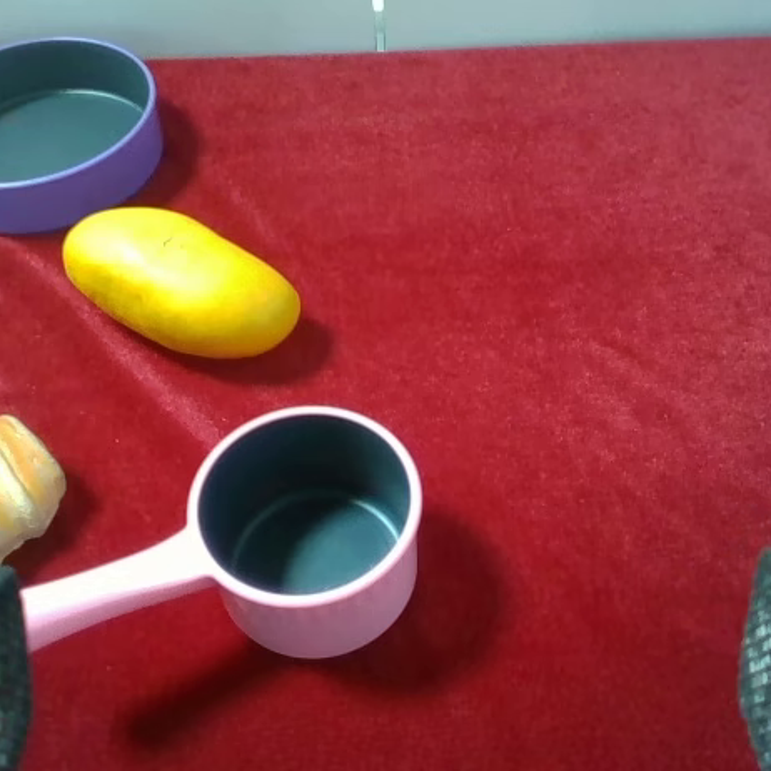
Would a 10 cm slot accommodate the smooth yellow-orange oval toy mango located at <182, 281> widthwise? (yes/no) Yes.
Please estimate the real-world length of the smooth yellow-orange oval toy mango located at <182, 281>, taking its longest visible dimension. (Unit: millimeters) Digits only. 113
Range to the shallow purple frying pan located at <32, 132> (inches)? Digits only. 24.4
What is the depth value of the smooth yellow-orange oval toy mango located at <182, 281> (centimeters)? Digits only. 46.2
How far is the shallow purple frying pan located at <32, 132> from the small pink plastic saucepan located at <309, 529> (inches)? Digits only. 13.1
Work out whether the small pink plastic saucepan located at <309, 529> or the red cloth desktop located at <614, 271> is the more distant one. red cloth desktop
